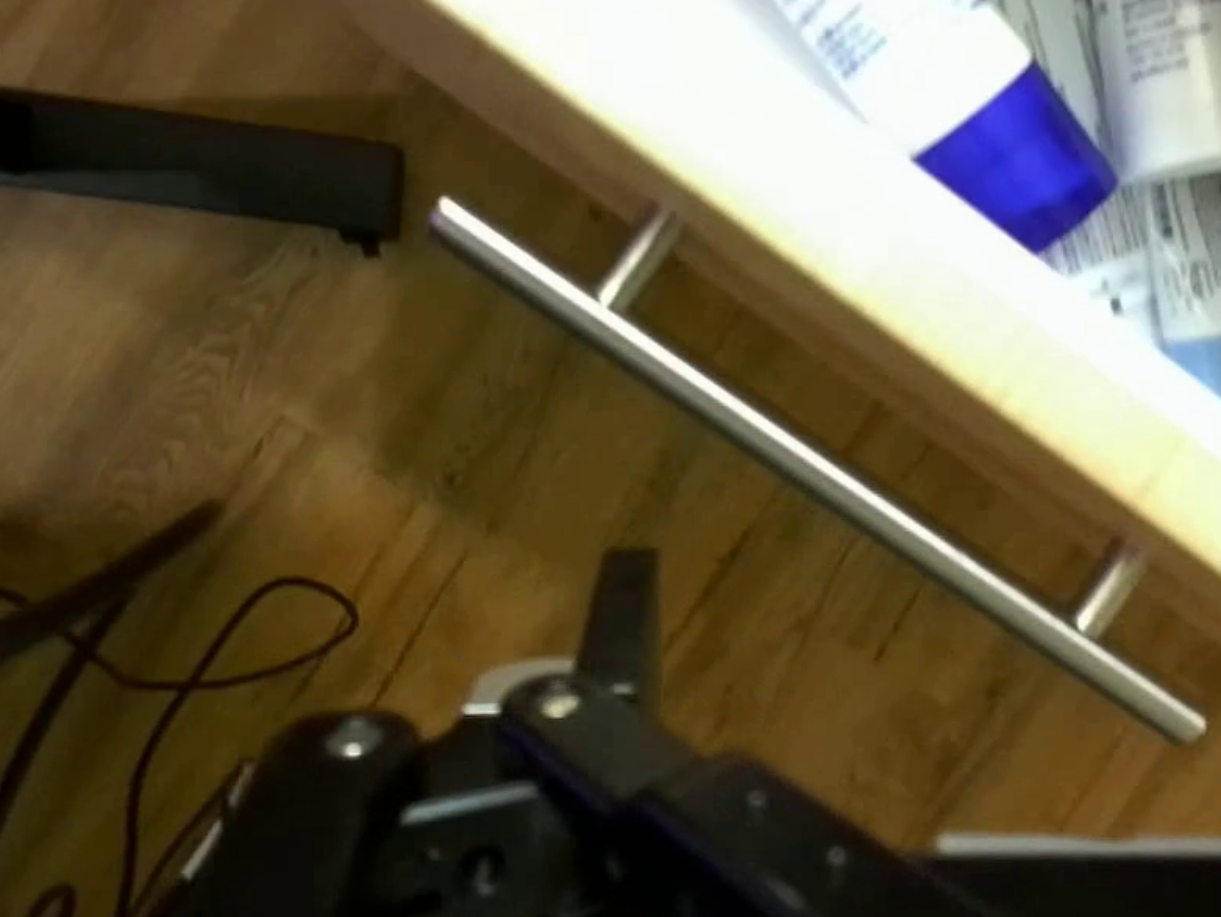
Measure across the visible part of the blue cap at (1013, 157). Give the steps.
Actual size ≈ 3.5 cm
Edge pixels: (975, 111), (1072, 229)
Size in pixels = √((1072 - 975)² + (229 - 111)²) = 153 px
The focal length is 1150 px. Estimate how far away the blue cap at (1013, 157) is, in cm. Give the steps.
Depth = focal length · actual size / size in pixels = 1150 · 3.5 / 153 = 26.3 cm
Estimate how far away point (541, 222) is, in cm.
93.5
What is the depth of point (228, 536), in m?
0.926
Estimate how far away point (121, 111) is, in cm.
82.7
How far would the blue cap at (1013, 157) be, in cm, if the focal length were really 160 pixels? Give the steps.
Depth = focal length · actual size / size in pixels = 160 · 3.5 / 153 = 3.7 cm
